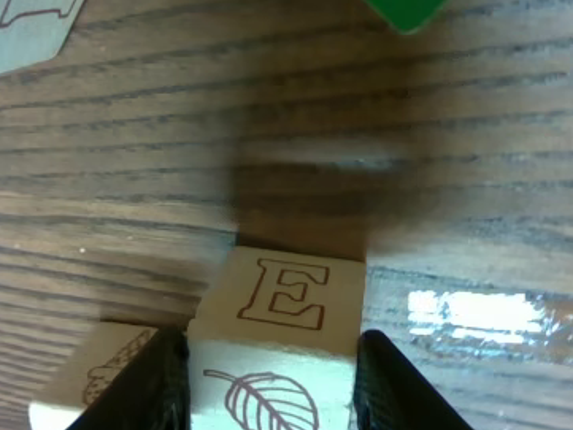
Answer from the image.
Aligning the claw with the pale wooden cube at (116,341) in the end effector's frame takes 1.6in left and 0.8in down.
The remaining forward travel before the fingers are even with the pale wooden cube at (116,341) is 1.0in.
